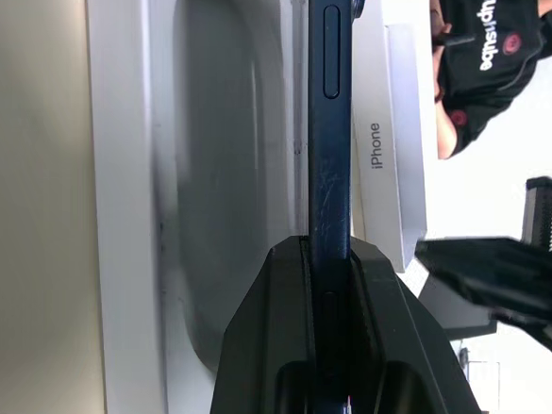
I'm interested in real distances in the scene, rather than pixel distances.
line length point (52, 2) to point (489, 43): 103.8cm
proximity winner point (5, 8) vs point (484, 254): point (5, 8)
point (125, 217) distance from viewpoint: 8.5cm
